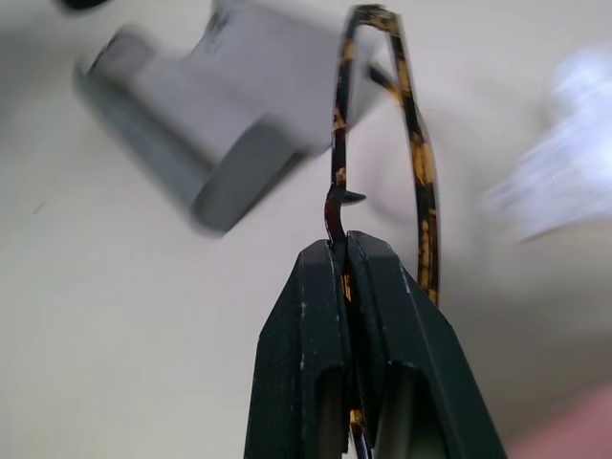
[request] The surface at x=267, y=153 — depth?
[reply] The surface at x=267, y=153 sits about 18 cm away.
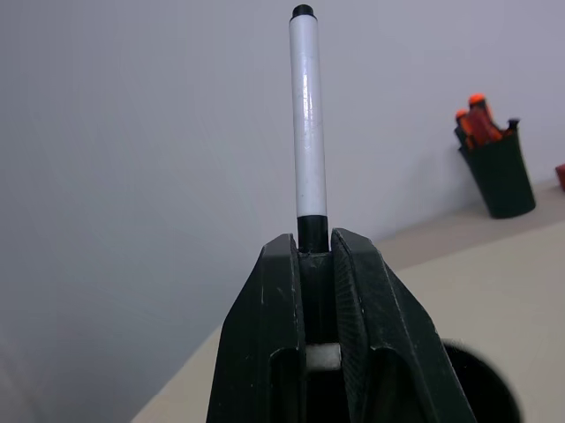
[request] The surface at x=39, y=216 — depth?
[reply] The surface at x=39, y=216 sits about 84 cm away.
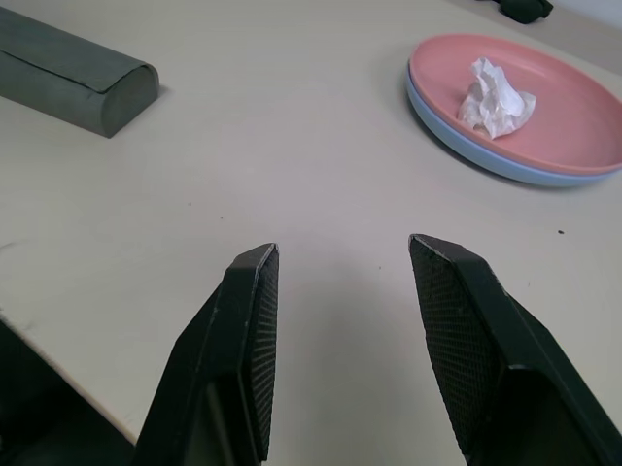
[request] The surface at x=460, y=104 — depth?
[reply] The surface at x=460, y=104 sits about 34 cm away.
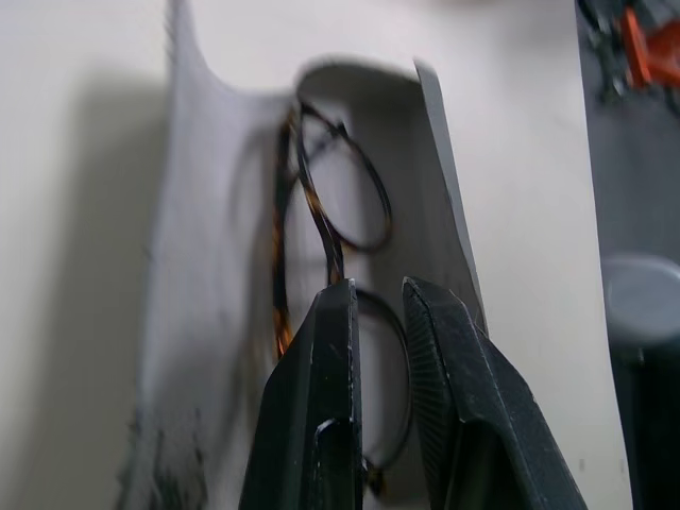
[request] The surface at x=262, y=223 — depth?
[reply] The surface at x=262, y=223 sits about 15 cm away.
